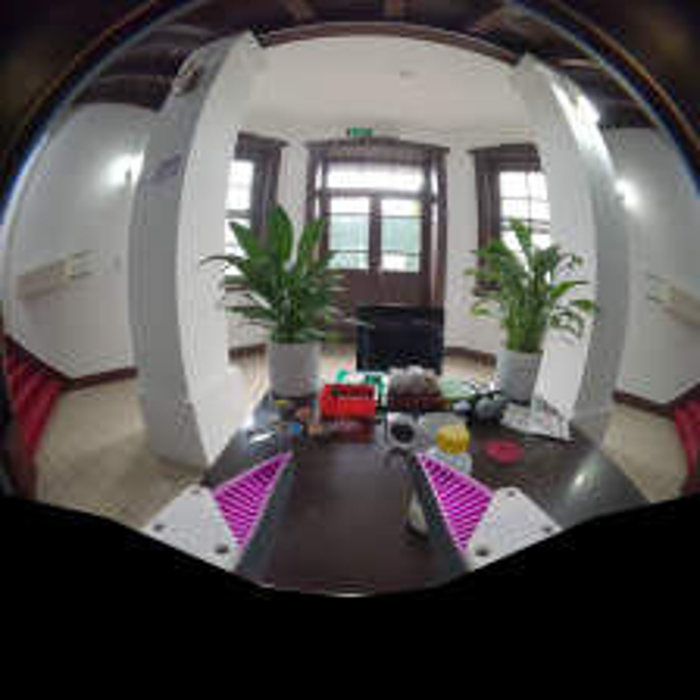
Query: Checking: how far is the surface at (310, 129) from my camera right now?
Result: Around 2.83 m.
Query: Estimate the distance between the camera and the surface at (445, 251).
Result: It's about 3.18 m away.
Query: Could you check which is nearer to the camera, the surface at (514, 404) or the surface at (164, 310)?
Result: The surface at (514, 404), it seems.
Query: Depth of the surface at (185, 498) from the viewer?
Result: Maybe 0.08 m.
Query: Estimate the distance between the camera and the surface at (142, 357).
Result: Looks like 1.20 m.
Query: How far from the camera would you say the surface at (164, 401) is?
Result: Roughly 1.22 m.
